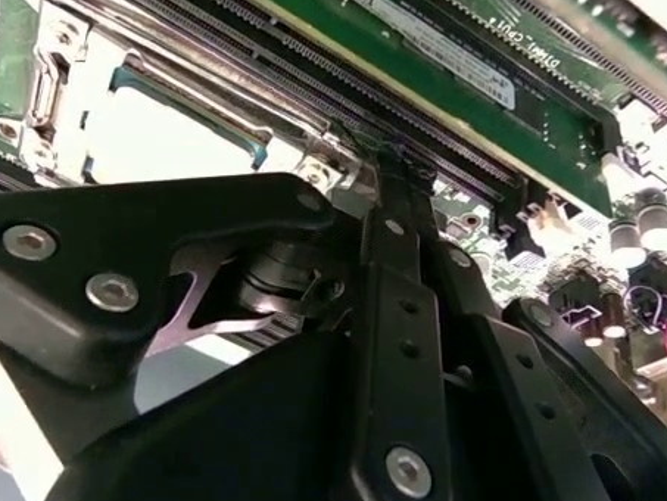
Looking at this photo, what's the depth of point 302,263? In cm, please.
11.4 centimetres
At what distance from the camera does point 18,323 appear? In cm, please.
7.0 centimetres
point 181,198 vs point 208,21, which is further away
Point 208,21
